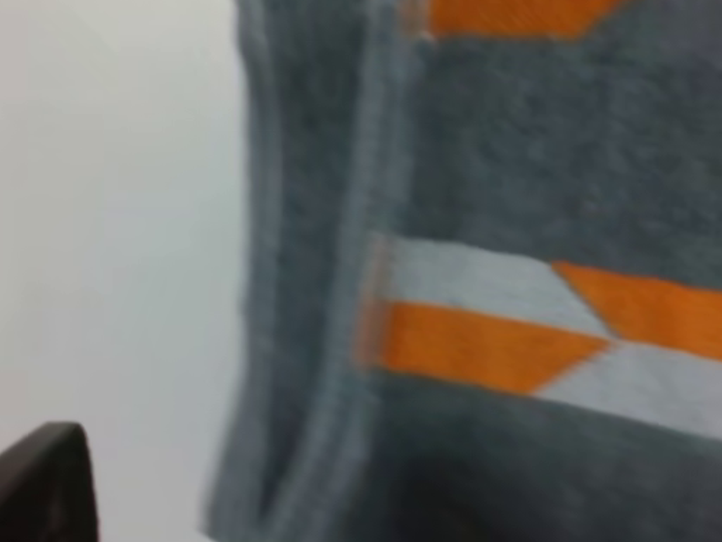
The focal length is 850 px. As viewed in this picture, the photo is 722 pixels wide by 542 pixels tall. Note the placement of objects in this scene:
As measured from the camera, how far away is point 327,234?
202mm

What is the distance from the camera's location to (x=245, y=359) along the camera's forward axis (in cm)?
22.1

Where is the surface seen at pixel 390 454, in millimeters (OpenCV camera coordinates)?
(7, 44, 207)

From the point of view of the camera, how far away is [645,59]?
174mm

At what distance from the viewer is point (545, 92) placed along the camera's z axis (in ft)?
0.59

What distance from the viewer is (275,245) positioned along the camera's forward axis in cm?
21.1

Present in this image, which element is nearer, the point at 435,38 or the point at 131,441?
the point at 435,38

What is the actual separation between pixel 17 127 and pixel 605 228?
0.15 metres

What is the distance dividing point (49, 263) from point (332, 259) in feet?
0.27

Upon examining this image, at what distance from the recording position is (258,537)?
0.22 meters

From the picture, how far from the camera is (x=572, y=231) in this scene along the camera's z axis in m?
0.19

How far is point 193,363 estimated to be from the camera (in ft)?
0.75

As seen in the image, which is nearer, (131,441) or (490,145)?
(490,145)

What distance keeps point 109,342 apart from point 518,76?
5.06 inches

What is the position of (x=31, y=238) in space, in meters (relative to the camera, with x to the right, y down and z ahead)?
(-0.087, -0.009, 0.233)

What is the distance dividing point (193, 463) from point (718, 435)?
0.436 ft

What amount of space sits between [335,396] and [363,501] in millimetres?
27

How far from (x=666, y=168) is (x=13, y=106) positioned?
6.42 inches

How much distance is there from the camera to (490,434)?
199mm

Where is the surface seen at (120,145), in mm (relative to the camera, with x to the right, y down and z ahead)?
(-61, -32, 222)
